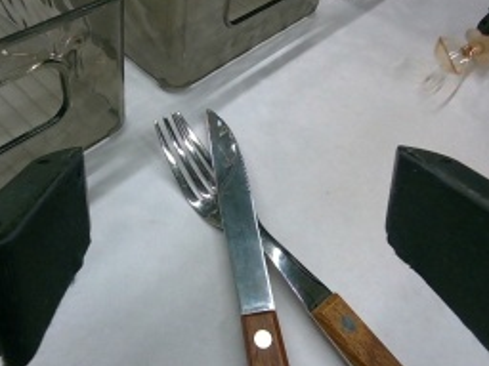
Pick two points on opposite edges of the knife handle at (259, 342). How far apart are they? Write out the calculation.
True size ≈ 1.3 cm
Opposite edges: (245, 345), (281, 339)
Apparent size = sqrt((281 - 245)^2 + (345 - 339)^2) = 36 px
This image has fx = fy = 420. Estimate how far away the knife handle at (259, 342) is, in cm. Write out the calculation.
Depth = focal length * true size / apparent size = 420 * 1.3 / 36 = 15.2 cm
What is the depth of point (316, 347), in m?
0.153
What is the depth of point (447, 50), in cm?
28.9
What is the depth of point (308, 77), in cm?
25.8
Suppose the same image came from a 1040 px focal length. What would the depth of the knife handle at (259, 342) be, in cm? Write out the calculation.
Depth = focal length * true size / apparent size = 1040 * 1.3 / 36 = 37.6 cm
